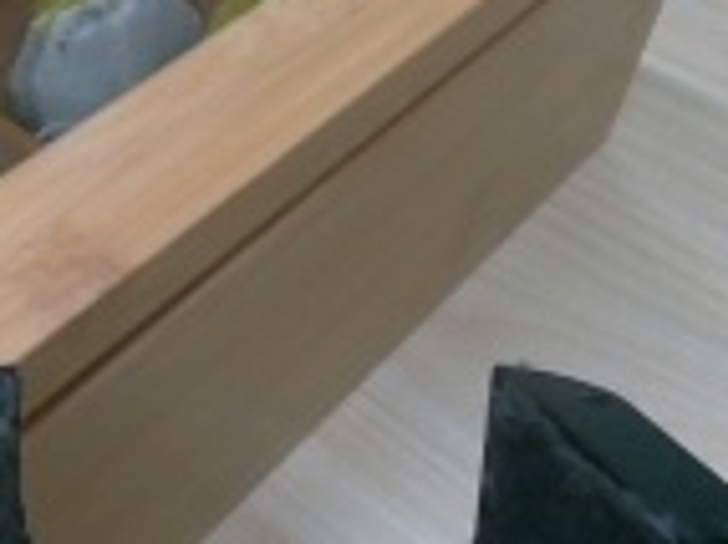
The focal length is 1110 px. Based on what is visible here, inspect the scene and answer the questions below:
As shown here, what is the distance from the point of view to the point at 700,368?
0.25m

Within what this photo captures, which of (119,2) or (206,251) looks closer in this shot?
(206,251)

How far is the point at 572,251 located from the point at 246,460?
0.337 feet

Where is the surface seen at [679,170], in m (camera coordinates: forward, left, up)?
(0.292, -0.075, 0.024)

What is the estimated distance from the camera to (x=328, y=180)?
167 millimetres

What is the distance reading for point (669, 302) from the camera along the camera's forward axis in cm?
26.2

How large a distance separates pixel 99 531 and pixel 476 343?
10.8 centimetres

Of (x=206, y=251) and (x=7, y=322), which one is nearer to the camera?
(x=7, y=322)

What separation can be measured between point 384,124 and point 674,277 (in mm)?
116

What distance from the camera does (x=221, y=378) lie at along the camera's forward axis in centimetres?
17.1

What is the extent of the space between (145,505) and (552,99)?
11.9cm

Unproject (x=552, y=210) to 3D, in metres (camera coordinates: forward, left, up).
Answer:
(0.277, -0.043, 0.014)

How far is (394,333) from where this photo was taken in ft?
0.77

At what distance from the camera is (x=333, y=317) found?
0.20 m

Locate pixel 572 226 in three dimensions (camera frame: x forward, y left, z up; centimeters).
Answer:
(27.4, -4.7, 1.0)

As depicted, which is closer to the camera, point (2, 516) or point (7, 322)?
point (2, 516)

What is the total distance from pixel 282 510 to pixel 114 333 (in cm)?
8.9

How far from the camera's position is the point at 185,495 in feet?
0.61

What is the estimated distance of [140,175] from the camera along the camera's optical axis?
0.14m

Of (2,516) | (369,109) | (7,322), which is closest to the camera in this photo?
(2,516)

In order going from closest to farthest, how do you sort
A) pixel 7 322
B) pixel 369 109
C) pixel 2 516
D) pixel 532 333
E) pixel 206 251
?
1. pixel 2 516
2. pixel 7 322
3. pixel 206 251
4. pixel 369 109
5. pixel 532 333

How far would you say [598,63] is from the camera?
251mm

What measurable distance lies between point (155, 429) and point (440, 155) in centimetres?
7.3
